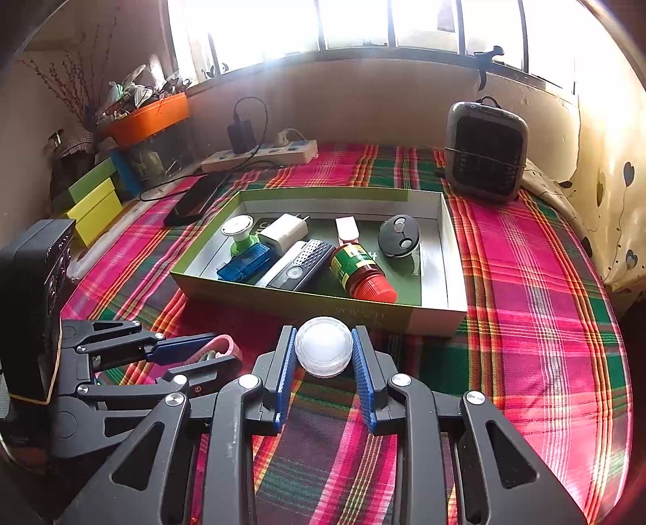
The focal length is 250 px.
the spot at (263,181) camera distance - 38.4 cm.
lens-to-spot at (321,141) distance - 49.6 cm.
depth reading for the spot at (341,228) - 22.4 cm.
nearer of the spot at (215,125) and the spot at (133,315) - The spot at (133,315).
the spot at (398,223) z-depth - 22.3 cm.
Euclidean the spot at (398,223)–the spot at (321,141) - 37.2 cm.
the spot at (330,470) range from camera - 11.1 cm.
